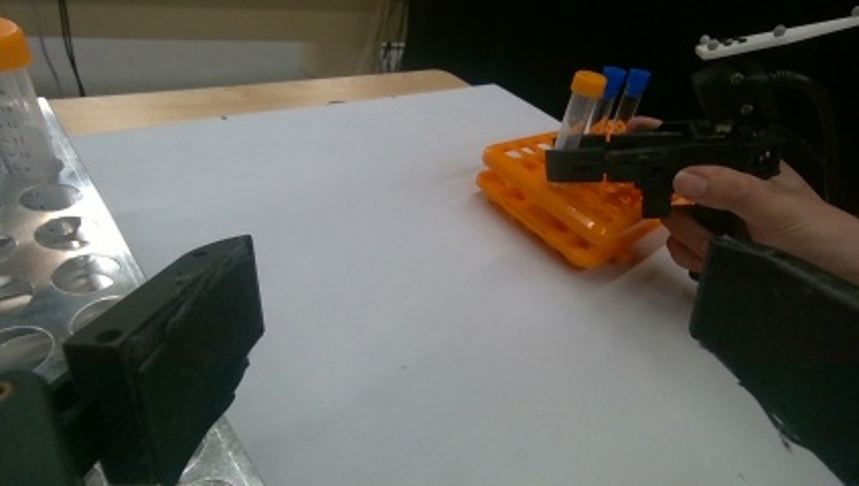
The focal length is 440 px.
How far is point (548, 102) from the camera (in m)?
1.273
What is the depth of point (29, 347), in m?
0.126
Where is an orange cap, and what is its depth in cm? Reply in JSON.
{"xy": [588, 82], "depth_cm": 28.5}
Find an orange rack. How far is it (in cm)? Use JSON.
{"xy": [582, 215], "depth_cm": 31.2}
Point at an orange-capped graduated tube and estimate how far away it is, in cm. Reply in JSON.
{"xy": [27, 156], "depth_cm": 17.3}
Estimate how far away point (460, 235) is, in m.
0.340
